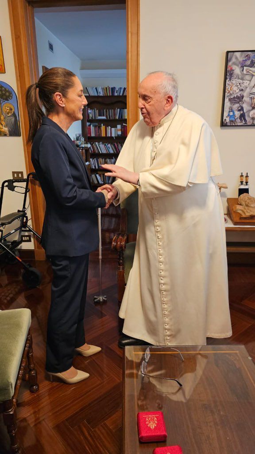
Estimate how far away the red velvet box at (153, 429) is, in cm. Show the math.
Edge pixels: (151, 411), (151, 442)
Real span ≈ 10.8 cm
Span in pixels = 442 − 411 = 31 px
Focal length ≈ 330 px
Depth = focal length × real span ÷ span in pixels = 330 × 10.8 ÷ 31 = 115.0 cm
